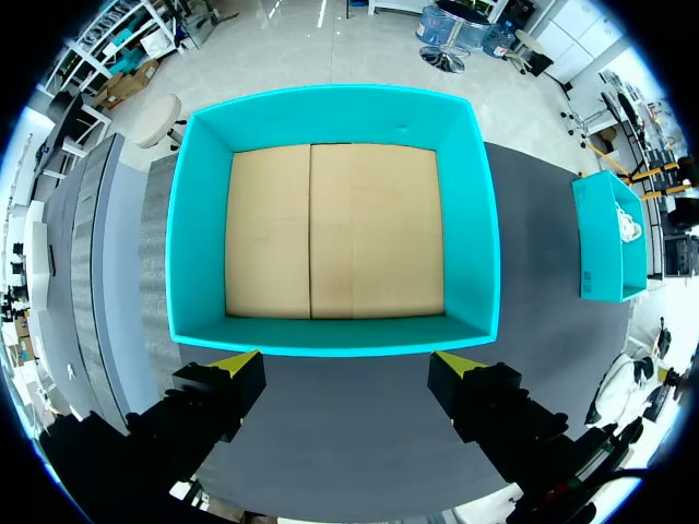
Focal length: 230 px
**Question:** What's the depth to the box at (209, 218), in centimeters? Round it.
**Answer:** 29 centimeters

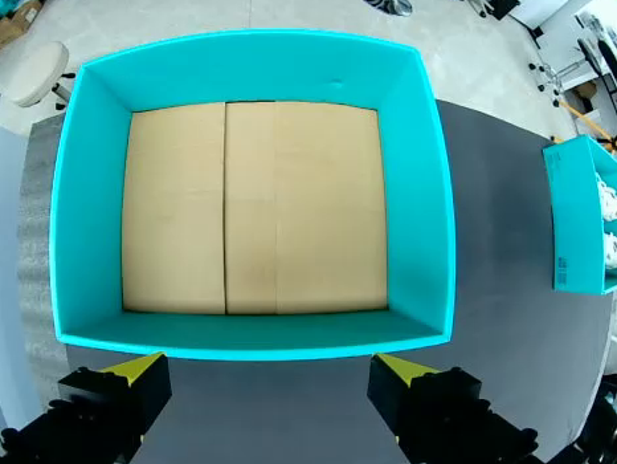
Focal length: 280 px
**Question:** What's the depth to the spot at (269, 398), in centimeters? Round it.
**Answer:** 33 centimeters

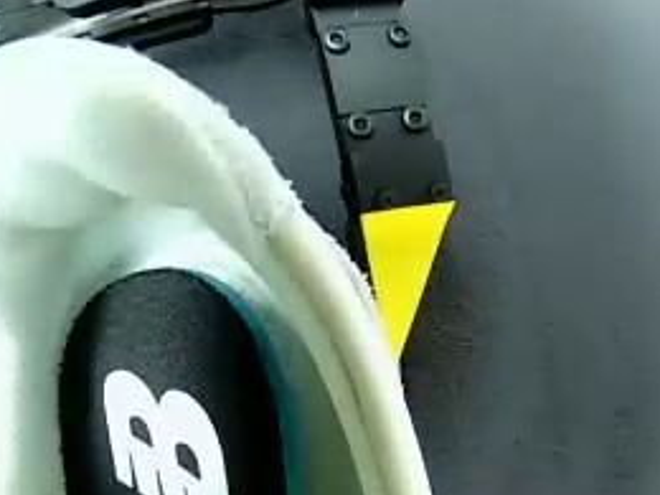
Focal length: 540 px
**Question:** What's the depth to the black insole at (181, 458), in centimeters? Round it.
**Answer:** 10 centimeters

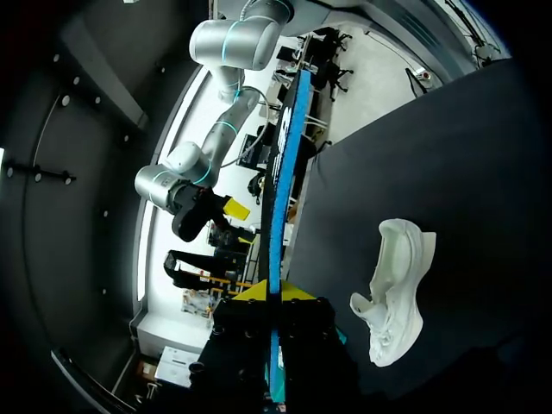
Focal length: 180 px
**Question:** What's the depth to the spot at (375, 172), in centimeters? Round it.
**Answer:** 46 centimeters

